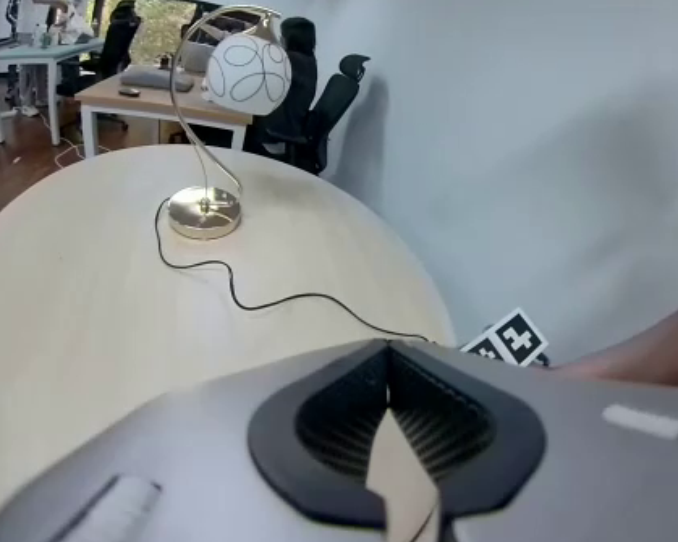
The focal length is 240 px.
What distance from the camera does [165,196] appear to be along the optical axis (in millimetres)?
468

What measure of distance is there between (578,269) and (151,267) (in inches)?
36.29

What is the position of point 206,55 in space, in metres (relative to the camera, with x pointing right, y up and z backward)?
(-0.883, 1.259, -1.079)

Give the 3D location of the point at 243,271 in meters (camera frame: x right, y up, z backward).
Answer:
(-0.167, -0.003, -0.427)

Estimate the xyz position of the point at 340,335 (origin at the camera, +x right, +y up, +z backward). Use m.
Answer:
(0.002, -0.107, -0.406)

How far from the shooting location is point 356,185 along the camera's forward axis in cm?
142.7

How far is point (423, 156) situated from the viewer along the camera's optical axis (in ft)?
3.036

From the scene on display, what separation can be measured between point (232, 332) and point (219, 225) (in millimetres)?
209

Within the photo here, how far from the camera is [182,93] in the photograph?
85.8cm

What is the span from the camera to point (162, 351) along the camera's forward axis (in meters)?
0.297

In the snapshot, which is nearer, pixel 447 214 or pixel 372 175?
pixel 447 214

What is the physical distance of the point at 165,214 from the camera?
44.0cm

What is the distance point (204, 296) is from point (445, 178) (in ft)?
2.847

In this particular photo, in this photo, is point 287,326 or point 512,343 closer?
point 512,343

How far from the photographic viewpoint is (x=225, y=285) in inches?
15.63

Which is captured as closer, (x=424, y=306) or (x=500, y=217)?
(x=424, y=306)

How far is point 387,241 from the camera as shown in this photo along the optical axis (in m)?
0.632

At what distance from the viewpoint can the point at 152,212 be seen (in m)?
0.429

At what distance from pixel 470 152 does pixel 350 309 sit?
27.99 inches

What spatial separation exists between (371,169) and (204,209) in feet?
3.440

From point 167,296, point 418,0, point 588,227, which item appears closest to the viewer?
point 167,296

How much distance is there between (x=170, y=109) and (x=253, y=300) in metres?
0.927

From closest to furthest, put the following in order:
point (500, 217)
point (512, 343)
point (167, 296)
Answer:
point (512, 343) < point (167, 296) < point (500, 217)
